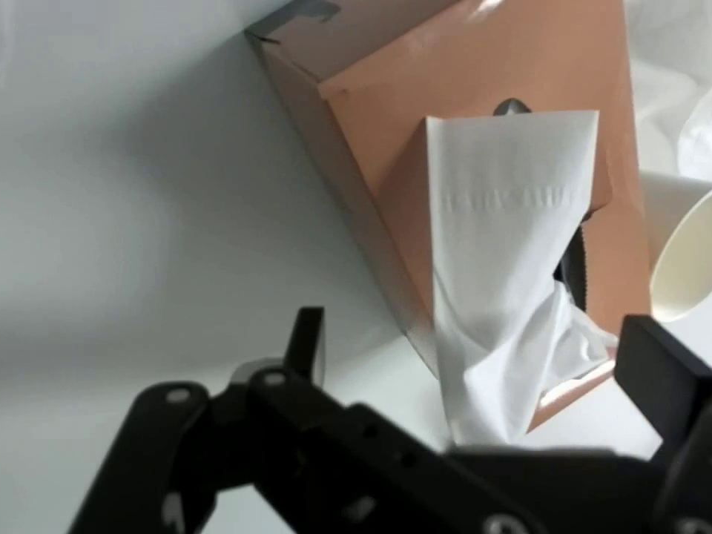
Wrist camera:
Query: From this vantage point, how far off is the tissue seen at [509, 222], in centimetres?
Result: Depth: 17.5 centimetres.
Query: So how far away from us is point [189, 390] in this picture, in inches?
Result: It's about 4.3 inches away.
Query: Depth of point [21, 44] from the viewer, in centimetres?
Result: 23.8 centimetres or so.
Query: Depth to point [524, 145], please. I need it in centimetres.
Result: Approximately 17.7 centimetres.
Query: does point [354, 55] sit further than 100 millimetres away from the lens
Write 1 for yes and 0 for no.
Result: 1
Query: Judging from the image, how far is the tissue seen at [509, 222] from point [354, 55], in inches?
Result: I'd say 2.9 inches.
